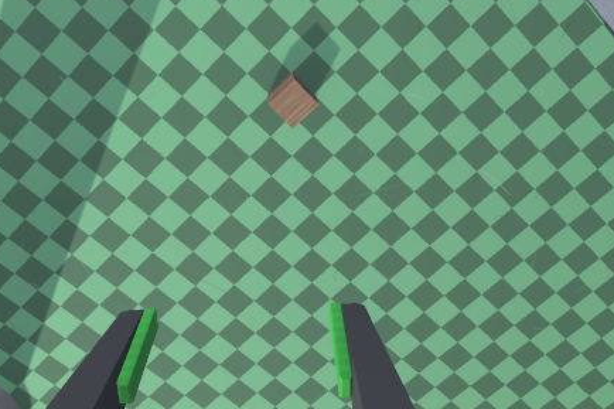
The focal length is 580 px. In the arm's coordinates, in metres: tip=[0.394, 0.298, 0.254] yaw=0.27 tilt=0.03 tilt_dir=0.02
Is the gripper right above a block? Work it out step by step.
Block: pixel (292, 101)
Spot straight below the gripper: (257, 61)
Offset right in the image ≈ 0.019 m
Offset up in the image ≈ -0.020 m
Image right, in the arm's axes = (cos(yaw), sin(yaw)) = (cos(0.27), sin(0.27)) = (0.964, 0.267)
Image up, in the arm's axes = (-sin(yaw), cos(yaw)) = (-0.267, 0.964)
Move = offset right × image right + offset up × image up = 0.019 × (0.964, 0.267) + (-0.020) × (-0.267, 0.964) = (0.024, -0.014) m
Goal = tip + move = (0.394, 0.298) + (0.024, -0.014) = (0.418, 0.284) m
Length of the move = √(0.024² + (-0.014)²) = 0.028 m
Lined up (within 0.02 m)? 0.028 ≥ 0.02, so no
